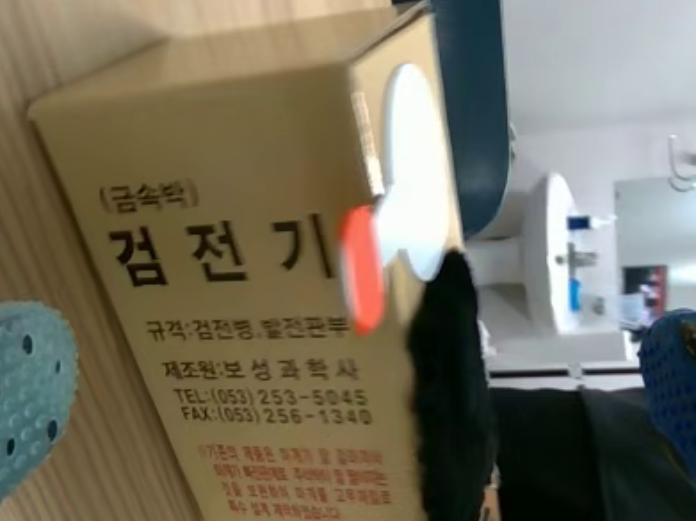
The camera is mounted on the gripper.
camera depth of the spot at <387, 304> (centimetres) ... 20.6
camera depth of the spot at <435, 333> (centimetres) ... 21.8
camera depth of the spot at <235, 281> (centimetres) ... 21.8
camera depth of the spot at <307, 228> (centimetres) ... 20.1
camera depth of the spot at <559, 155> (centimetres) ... 262.4
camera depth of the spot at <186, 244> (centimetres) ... 21.7
